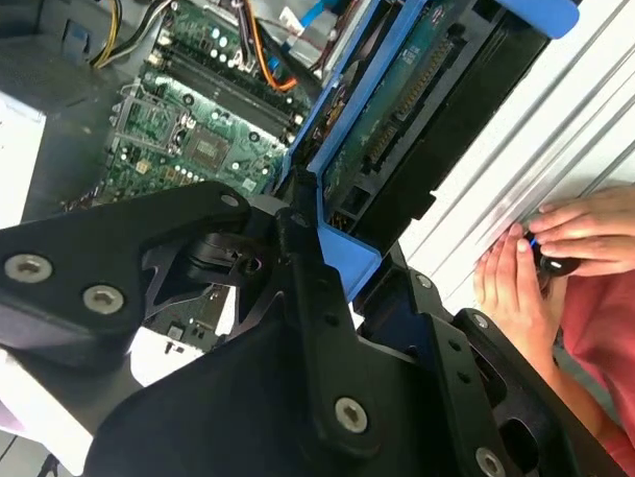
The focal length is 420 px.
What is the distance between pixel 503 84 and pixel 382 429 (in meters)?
0.087

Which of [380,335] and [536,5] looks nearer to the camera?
[536,5]

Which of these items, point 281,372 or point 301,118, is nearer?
point 281,372

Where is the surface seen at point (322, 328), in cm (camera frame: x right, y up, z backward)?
(0.1, -1.7, -7.7)

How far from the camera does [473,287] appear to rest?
53.1 centimetres

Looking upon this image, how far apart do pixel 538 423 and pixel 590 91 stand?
441mm

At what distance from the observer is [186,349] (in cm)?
37.6

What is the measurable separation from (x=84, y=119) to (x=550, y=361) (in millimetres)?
598

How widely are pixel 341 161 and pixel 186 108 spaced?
0.333 m

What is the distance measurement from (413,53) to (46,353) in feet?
0.366

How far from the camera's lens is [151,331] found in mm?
366

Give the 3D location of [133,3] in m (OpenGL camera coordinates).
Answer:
(-0.172, 0.220, -0.380)

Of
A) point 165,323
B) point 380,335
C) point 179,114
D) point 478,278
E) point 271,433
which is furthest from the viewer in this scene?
point 478,278

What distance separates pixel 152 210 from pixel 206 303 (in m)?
0.374

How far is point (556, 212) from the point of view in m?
0.452

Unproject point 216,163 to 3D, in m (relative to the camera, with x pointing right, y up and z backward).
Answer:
(-0.110, 0.082, -0.448)

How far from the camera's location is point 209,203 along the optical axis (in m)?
0.102

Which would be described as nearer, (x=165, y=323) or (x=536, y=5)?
(x=536, y=5)

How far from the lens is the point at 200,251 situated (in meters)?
0.102

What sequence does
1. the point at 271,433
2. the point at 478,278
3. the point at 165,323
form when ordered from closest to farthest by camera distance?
the point at 271,433
the point at 165,323
the point at 478,278

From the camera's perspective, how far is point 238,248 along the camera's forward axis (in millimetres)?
105

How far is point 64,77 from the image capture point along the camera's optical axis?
343 mm

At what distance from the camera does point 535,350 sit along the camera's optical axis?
1.696 feet
